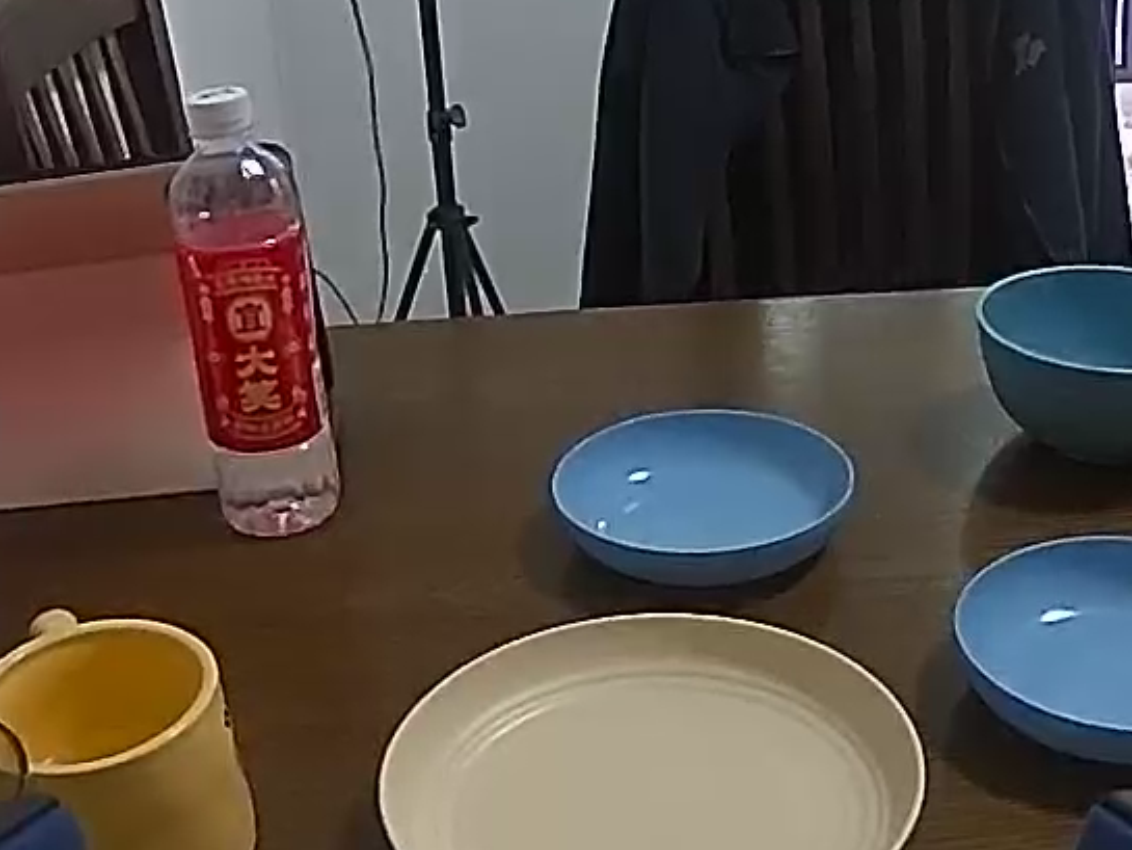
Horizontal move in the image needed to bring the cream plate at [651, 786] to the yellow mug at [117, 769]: left.
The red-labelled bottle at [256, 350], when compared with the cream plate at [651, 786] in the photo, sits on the left.
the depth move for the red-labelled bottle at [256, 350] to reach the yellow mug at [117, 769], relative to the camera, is closer
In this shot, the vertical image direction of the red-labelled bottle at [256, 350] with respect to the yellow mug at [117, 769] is up.
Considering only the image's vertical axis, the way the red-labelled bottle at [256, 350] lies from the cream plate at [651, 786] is up.
